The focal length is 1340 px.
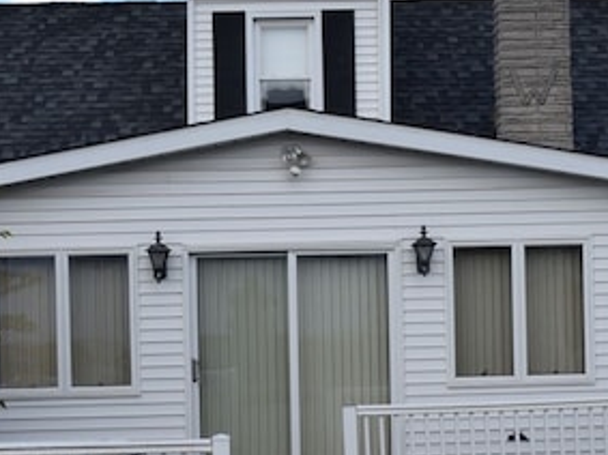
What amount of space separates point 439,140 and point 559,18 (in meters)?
3.56

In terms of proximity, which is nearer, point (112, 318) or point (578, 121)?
point (112, 318)

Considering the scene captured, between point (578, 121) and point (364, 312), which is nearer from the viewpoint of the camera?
point (364, 312)

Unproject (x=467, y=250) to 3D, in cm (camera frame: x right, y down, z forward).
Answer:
(138, 19, 1125)

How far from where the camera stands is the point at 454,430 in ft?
35.2

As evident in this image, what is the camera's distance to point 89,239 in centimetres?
1106

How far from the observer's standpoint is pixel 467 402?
36.4ft

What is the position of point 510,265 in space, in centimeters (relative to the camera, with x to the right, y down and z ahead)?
(174, 32, 1123)

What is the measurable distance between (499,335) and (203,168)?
9.36 ft

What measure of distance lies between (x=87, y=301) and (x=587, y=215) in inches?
167

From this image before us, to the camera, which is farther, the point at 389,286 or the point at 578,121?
the point at 578,121

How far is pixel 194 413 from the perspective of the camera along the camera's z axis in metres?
11.0

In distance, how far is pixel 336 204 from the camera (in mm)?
11143

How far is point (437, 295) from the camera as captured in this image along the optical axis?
11.1 metres

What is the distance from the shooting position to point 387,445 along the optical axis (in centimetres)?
1111

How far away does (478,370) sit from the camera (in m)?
11.2

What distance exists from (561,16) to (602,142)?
192cm

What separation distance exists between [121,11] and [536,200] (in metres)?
7.94

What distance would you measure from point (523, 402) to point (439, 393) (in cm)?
102

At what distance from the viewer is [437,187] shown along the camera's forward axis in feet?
36.6

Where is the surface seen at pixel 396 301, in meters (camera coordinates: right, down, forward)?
(0.77, 0.62, 11.12)
